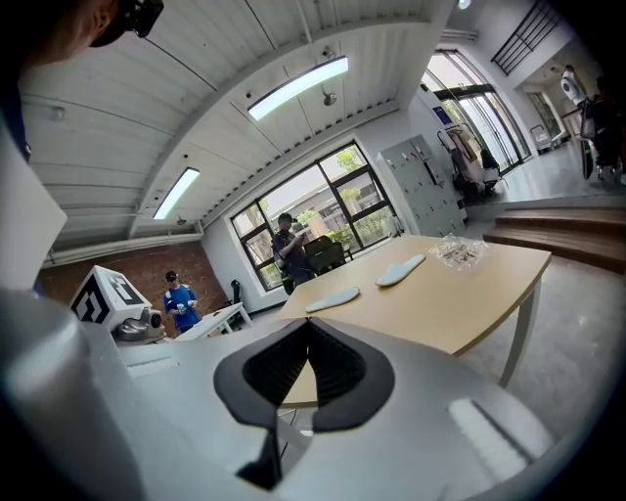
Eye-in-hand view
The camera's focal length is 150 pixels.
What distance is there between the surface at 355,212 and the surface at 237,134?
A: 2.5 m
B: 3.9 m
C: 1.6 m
A
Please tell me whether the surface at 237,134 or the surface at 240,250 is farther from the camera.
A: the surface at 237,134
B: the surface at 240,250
B
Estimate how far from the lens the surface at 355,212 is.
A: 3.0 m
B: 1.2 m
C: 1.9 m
A
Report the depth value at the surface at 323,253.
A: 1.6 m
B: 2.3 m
A
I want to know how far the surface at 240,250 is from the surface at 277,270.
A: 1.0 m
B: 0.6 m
A
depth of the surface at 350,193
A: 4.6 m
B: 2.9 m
B
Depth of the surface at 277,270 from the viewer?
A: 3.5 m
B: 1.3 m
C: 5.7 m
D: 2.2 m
A
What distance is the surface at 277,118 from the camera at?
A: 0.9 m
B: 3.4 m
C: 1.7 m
C
